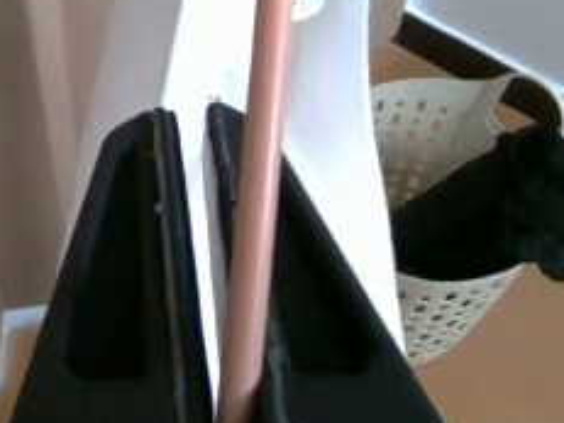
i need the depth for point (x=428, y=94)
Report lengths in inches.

Roughly 52 in from the viewpoint.

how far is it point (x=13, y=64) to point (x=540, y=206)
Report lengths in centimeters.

72 cm or so.

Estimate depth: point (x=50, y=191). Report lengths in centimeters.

Looks like 109 cm.

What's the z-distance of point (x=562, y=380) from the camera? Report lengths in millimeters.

Point (x=562, y=380) sits about 1383 mm away.

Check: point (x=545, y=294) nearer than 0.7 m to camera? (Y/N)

N

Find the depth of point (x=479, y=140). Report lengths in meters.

It's roughly 1.32 m from the lens.

